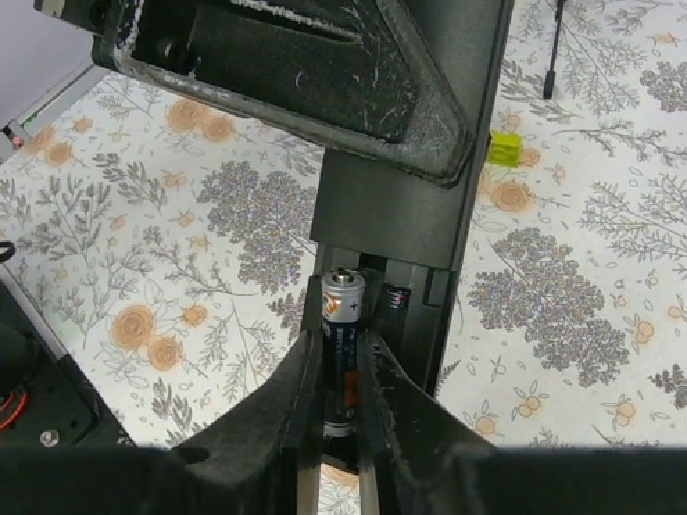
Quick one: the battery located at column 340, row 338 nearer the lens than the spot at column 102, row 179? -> yes
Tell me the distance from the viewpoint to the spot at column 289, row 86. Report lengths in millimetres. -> 139mm
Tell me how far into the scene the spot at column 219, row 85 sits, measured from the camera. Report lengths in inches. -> 5.7in
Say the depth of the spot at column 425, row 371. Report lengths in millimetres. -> 141mm
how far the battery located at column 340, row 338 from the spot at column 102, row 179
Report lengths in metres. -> 0.509m
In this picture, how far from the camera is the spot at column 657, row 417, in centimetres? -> 39.7cm
